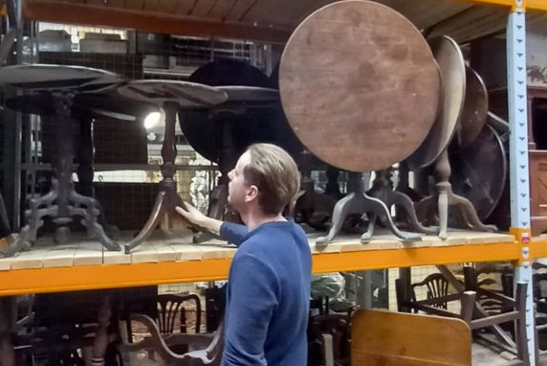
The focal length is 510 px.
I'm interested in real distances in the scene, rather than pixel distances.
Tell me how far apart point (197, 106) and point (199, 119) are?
417 mm

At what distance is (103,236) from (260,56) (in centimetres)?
147

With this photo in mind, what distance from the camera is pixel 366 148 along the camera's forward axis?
5.38ft

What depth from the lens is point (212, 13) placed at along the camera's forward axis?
2.26 metres

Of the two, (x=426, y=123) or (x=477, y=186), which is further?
(x=477, y=186)

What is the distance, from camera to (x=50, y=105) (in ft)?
5.41

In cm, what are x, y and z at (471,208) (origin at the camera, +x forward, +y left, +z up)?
(193, -74, -10)

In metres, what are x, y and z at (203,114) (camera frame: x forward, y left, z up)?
(2.12, 0.29, 0.28)

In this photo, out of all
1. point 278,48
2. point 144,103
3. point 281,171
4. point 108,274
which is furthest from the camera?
point 278,48

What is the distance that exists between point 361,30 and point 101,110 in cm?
93

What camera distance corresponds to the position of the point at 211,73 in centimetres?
216

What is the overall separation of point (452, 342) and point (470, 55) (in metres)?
1.41

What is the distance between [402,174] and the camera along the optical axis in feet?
7.01

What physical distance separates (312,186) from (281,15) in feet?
2.80

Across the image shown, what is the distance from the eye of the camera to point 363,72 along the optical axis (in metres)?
1.63

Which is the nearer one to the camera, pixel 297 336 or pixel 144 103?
pixel 297 336

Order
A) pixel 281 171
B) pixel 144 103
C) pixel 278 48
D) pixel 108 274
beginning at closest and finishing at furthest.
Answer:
pixel 281 171 → pixel 108 274 → pixel 144 103 → pixel 278 48

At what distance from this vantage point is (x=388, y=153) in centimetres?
167

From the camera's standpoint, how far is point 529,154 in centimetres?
196

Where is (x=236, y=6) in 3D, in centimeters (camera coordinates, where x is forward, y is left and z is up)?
(216, 16, 75)

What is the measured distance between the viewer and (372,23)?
64.6 inches

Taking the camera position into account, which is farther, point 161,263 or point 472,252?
point 472,252

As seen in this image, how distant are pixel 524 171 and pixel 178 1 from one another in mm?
1493
